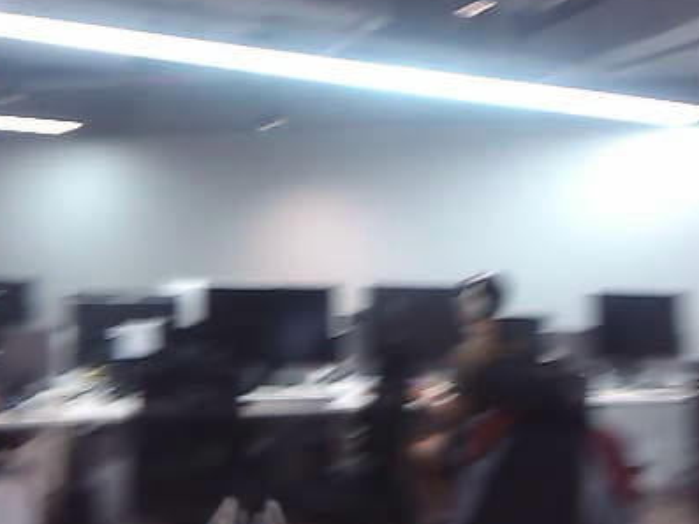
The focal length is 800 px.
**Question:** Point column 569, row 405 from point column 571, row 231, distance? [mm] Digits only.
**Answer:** 3287

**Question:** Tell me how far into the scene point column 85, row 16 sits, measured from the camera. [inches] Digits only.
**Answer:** 166.4

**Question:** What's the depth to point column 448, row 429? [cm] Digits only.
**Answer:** 380.6

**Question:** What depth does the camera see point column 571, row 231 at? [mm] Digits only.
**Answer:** 5454

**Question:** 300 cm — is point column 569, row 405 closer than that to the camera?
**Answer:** yes

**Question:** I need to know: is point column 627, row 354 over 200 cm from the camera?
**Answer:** yes

